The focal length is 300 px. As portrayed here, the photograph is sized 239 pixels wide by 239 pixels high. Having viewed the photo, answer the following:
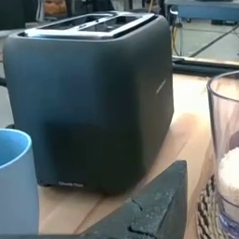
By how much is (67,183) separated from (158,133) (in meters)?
0.126

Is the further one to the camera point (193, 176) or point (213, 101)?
point (193, 176)

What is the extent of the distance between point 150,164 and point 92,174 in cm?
7.3

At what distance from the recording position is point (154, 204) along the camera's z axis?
0.071 metres

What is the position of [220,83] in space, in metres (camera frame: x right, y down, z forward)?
(0.089, -0.032, 0.257)

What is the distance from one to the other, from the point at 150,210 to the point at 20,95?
0.280 meters

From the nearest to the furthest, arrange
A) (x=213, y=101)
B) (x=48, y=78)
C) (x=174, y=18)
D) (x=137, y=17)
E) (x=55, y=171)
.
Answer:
(x=213, y=101), (x=48, y=78), (x=55, y=171), (x=137, y=17), (x=174, y=18)

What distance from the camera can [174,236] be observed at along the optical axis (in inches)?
3.06

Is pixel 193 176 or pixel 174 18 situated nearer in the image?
pixel 193 176

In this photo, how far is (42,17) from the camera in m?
5.189

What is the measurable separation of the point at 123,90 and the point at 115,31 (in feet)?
0.210

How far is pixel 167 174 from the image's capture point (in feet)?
0.299

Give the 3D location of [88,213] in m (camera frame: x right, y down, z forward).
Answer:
(-0.031, 0.100, 0.340)

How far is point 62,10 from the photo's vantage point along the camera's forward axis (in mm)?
5168

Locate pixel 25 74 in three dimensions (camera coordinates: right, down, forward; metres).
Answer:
(-0.086, -0.043, 0.315)

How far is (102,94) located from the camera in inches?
11.88

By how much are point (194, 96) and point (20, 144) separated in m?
0.413

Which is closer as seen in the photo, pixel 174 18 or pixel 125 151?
pixel 125 151

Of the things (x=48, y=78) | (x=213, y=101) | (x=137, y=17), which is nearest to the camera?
(x=213, y=101)

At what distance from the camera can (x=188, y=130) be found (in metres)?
0.491

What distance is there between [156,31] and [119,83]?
112mm

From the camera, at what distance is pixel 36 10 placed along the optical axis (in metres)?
5.408

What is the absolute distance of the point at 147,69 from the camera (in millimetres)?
339
